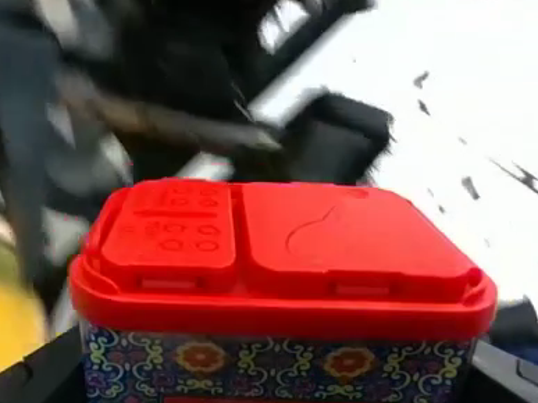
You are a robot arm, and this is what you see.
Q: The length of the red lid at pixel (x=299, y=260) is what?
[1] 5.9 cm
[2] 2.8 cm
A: [1]
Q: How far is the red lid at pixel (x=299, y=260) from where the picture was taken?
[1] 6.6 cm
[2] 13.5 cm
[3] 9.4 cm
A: [1]
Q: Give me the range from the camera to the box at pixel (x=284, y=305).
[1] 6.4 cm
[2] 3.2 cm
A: [1]
